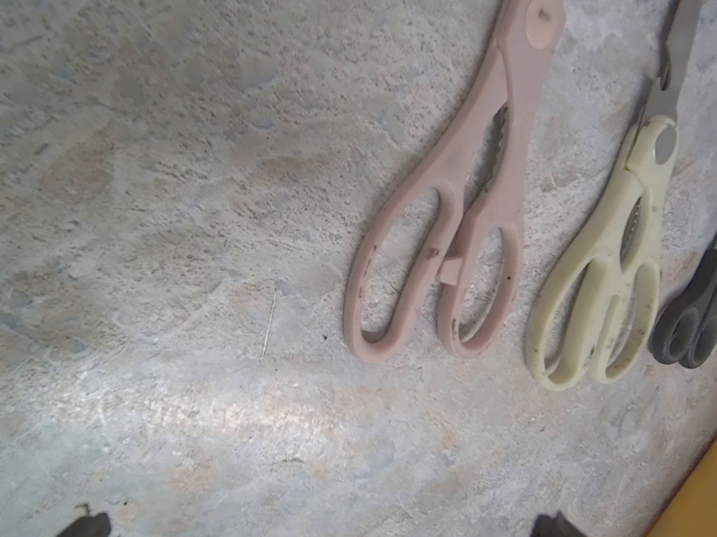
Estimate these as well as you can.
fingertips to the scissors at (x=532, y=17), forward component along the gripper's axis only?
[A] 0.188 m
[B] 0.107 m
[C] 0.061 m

[B] 0.107 m

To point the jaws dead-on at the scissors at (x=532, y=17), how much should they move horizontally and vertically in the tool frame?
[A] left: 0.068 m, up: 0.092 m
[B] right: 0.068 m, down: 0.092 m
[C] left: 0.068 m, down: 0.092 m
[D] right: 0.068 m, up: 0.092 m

[D] right: 0.068 m, up: 0.092 m

